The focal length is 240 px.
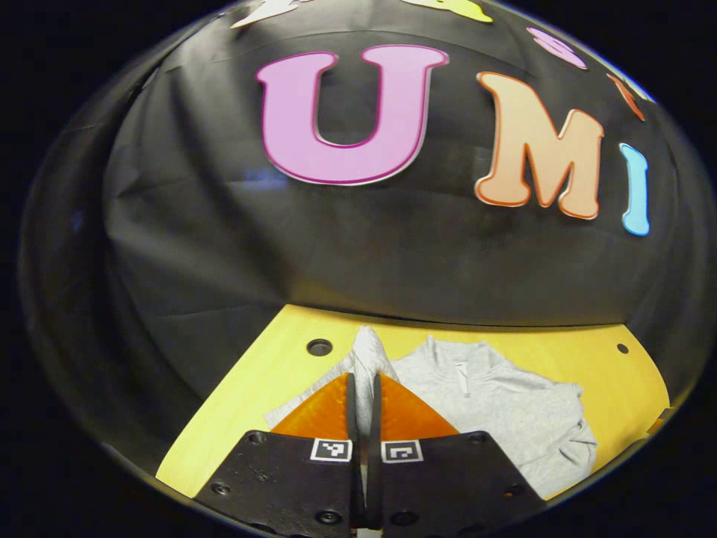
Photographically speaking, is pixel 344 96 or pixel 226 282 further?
pixel 226 282

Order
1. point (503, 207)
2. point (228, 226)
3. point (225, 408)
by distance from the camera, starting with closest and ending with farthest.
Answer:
point (225, 408)
point (503, 207)
point (228, 226)

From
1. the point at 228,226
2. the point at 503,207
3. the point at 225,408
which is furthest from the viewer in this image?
the point at 228,226

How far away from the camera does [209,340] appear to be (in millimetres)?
520

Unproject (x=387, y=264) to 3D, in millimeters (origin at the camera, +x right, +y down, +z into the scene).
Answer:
(54, -9, 444)

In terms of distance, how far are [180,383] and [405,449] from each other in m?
0.86

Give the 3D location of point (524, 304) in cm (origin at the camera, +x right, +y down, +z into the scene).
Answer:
(37.1, 8.9, 43.7)

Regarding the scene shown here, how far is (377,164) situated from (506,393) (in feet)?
1.53

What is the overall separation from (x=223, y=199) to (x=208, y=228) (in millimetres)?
81

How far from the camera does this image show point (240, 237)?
0.45 meters

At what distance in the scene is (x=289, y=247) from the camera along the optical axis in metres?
0.46

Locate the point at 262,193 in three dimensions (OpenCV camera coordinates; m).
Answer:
(-0.178, -0.159, 0.397)

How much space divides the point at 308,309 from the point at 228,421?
34.7cm

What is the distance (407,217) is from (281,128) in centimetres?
28.4

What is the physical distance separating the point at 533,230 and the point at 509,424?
0.39m

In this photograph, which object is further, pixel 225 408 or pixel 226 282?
pixel 226 282

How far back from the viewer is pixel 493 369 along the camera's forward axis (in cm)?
33.4

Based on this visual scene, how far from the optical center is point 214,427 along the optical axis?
9.11 inches

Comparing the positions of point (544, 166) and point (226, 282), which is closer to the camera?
point (544, 166)

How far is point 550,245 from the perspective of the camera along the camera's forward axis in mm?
364

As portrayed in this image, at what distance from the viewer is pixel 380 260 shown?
44.2cm

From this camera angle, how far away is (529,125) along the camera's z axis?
0.26 metres

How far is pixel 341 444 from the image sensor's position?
2.42 inches
